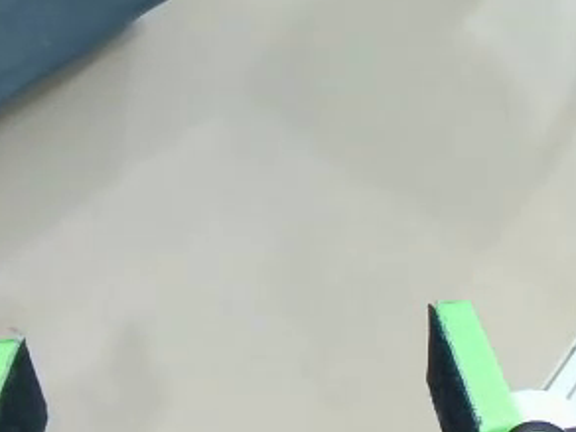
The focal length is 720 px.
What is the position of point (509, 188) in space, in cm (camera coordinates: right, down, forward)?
(17.7, -1.9, 55.2)

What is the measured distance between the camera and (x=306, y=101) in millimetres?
498

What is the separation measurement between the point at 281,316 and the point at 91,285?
123 millimetres

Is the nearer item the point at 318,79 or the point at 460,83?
the point at 318,79

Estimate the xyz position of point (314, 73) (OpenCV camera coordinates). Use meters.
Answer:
(0.020, -0.101, 0.505)

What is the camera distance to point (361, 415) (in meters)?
0.473

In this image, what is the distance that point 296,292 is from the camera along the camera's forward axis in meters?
0.471

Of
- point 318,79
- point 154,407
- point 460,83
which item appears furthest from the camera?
point 460,83

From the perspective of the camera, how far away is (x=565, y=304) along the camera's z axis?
55.4 centimetres

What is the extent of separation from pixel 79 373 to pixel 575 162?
432 millimetres

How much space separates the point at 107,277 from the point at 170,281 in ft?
0.130

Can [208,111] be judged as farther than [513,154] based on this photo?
No

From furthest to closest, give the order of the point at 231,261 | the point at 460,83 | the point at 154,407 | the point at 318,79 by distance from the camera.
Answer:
the point at 460,83 → the point at 318,79 → the point at 231,261 → the point at 154,407

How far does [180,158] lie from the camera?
45.7cm

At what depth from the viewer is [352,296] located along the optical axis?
0.485m

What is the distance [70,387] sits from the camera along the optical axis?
406mm

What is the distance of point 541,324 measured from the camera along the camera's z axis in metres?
0.541

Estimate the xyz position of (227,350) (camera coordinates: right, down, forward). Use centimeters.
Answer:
(-3.7, 8.5, 44.7)

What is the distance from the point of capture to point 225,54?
1.579ft

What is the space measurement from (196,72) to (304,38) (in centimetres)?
8.8

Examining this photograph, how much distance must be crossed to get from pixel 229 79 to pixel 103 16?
0.374 ft

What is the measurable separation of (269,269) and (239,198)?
0.050 meters

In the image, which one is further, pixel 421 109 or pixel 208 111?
pixel 421 109
